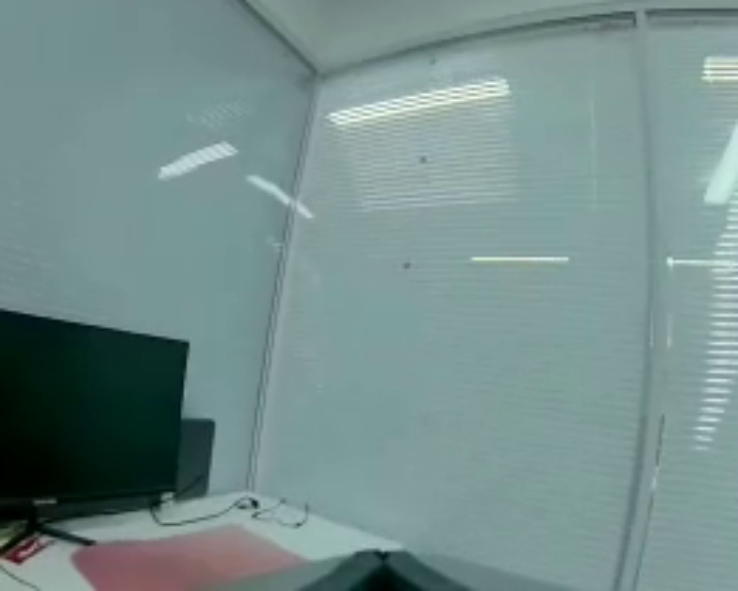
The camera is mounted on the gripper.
how far away is the spot at pixel (168, 52) from the spot at pixel (247, 453)
Options: 71 cm | 128 cm
Answer:
128 cm
What's the z-distance of the spot at pixel (417, 442) from the camera?
Options: 209 cm | 113 cm
Answer:
113 cm
Say whether the spot at pixel (168, 52) is located less than 90 cm from the camera that shot this.
Options: No | Yes
Answer:
No
the spot at pixel (371, 236) further from lens than the spot at pixel (402, 400)
Options: Yes | No
Answer:
Yes
